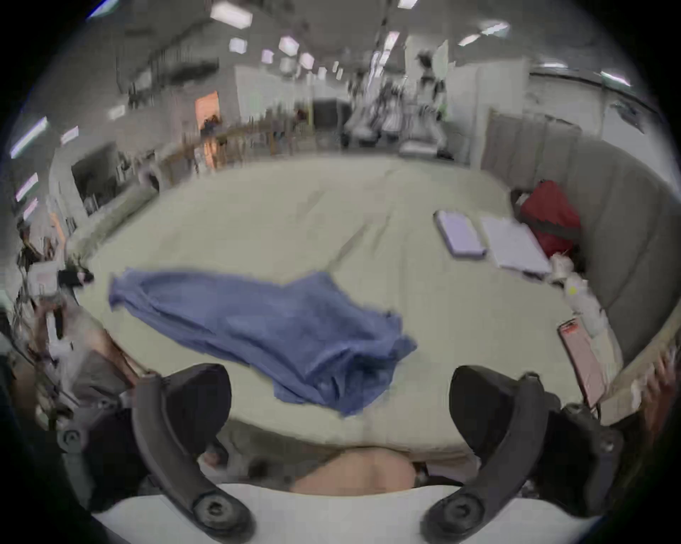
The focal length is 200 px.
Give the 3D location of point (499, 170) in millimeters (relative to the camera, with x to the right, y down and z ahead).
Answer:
(714, -459, 638)

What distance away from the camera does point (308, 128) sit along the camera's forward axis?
606.5 cm

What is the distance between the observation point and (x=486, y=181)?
66.2 cm

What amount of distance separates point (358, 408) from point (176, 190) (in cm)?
156.6

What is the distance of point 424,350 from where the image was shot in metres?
0.226

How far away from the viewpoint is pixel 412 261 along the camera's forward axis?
0.341 metres

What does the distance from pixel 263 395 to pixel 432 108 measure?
2709 mm

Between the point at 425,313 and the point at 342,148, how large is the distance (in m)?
3.978

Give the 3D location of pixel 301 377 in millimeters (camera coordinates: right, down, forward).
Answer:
(-42, 113, 195)

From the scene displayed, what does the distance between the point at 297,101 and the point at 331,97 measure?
1.300 metres

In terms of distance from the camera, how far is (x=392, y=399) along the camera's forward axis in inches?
7.36

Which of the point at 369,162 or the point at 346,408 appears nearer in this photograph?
the point at 346,408

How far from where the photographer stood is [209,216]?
533mm

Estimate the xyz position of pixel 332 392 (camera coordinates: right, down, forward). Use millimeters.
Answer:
(-9, 127, 187)

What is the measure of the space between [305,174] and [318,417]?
803 millimetres

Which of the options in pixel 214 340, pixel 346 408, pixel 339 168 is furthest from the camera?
pixel 339 168

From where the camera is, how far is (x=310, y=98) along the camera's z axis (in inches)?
223.36

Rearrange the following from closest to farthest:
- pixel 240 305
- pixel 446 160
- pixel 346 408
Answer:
pixel 346 408 < pixel 240 305 < pixel 446 160

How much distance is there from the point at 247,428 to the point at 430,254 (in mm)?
388

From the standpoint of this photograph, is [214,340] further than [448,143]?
No

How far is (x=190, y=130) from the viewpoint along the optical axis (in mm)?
4642

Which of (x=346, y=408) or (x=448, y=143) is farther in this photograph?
(x=448, y=143)

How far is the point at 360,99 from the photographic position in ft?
8.641
